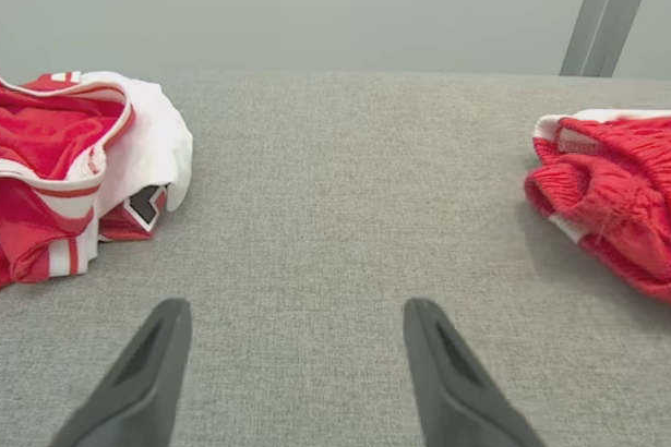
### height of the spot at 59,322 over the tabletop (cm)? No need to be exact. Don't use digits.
Zero centimetres.

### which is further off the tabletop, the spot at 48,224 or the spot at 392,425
The spot at 48,224.

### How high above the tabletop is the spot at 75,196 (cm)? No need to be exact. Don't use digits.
Four centimetres.

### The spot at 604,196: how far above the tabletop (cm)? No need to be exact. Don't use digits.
Four centimetres.

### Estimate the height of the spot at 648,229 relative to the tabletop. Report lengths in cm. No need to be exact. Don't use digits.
Four centimetres.

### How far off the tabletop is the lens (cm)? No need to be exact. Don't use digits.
Seventeen centimetres.

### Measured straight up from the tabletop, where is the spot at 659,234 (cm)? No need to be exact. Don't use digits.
Four centimetres.

